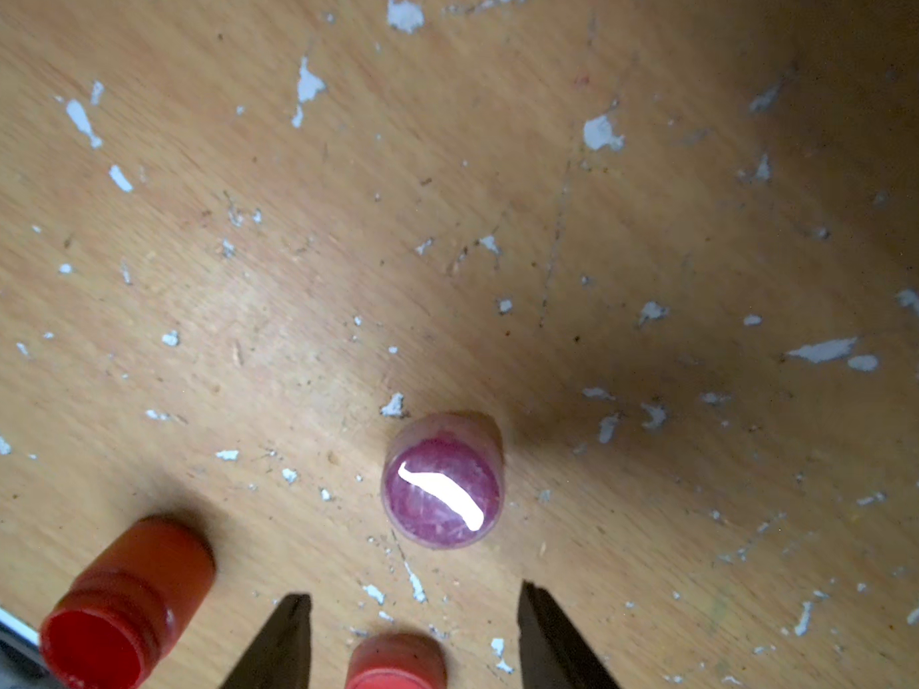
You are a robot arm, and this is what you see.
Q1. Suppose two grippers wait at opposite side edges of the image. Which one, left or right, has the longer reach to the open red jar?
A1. right

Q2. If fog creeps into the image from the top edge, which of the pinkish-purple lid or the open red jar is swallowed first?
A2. the pinkish-purple lid

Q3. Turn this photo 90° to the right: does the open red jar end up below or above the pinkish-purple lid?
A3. above

